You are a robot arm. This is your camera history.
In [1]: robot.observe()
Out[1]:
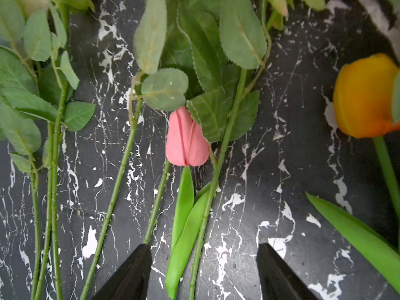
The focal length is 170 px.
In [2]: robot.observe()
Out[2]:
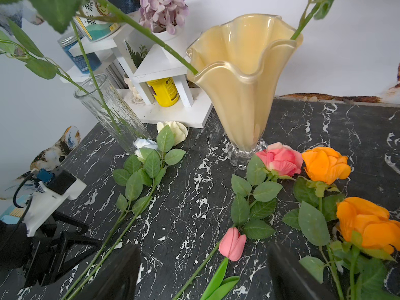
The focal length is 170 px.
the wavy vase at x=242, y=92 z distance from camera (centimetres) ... 20.9
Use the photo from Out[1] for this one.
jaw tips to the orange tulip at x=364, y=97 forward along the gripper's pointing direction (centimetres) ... 3.7
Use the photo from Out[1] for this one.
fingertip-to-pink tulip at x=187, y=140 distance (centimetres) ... 7.3
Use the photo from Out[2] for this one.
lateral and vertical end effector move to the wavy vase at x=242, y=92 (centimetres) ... right 4.0, up 5.8
